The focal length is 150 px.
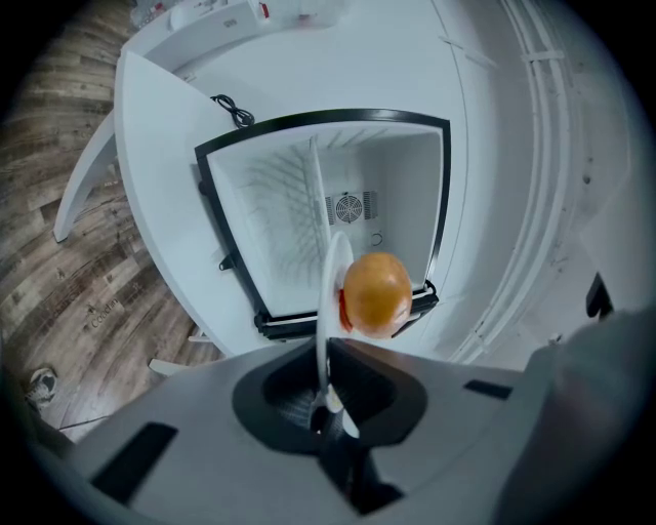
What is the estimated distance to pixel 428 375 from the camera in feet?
0.171

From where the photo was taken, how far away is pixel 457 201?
208mm

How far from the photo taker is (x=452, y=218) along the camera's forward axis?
22.8 centimetres

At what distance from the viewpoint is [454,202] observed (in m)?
0.215
